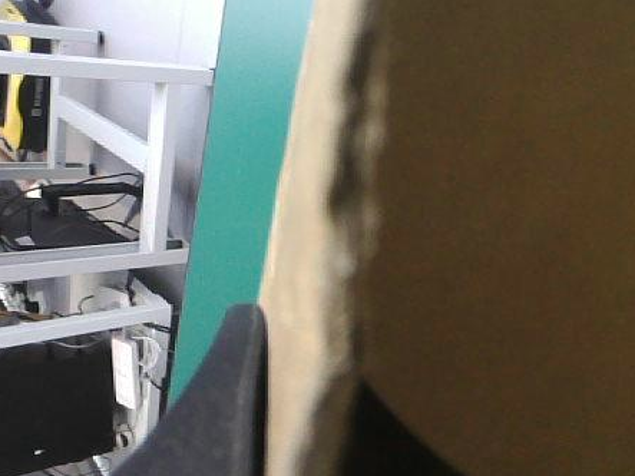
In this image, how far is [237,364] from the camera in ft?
0.31

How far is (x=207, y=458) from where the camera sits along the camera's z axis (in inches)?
2.97

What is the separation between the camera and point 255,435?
8.4cm

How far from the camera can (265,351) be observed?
10.2 cm

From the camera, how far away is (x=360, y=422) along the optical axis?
8.3 cm

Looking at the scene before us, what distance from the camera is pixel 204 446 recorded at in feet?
0.26

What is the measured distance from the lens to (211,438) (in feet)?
0.26
